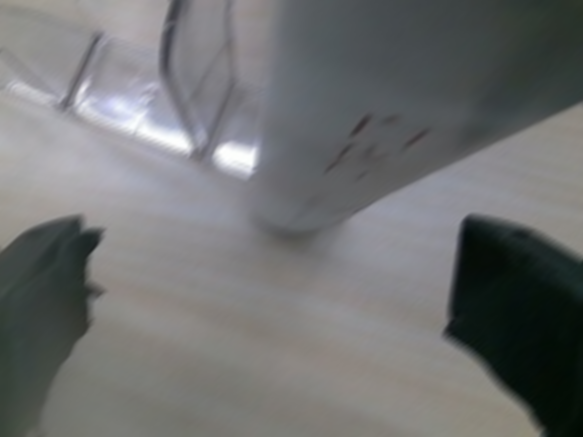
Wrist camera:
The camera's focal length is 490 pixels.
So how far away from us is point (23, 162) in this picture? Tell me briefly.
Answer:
Point (23, 162) sits 9.7 in from the camera.
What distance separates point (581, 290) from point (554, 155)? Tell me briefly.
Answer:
Point (581, 290) and point (554, 155) are 8.3 in apart.
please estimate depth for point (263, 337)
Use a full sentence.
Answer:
From where the picture was taken, point (263, 337) is about 9.6 in away.
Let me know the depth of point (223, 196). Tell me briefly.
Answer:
The distance from the camera to point (223, 196) is 9.9 in.
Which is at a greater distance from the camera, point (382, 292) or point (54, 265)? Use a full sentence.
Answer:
From the camera's viewpoint, the farther of point (382, 292) and point (54, 265) is point (382, 292).
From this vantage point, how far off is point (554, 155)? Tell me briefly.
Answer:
The camera's distance to point (554, 155) comes out to 10.4 in.
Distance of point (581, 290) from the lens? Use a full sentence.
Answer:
The estimated depth of point (581, 290) from the camera is 3.0 in.
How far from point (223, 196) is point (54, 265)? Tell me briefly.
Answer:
The straight-line distance between point (54, 265) and point (223, 196) is 6.9 in.
